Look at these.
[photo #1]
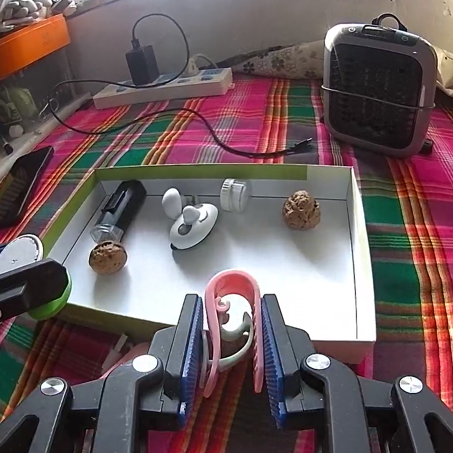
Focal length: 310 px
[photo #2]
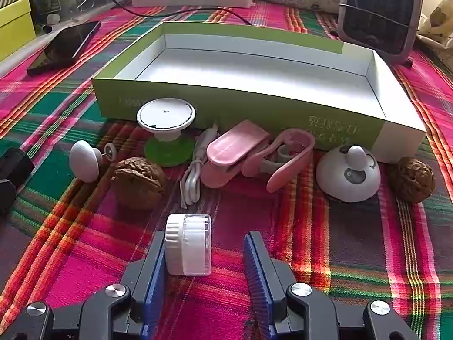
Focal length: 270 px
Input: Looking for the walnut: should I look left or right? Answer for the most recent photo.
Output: left
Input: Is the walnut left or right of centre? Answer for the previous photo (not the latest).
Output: right
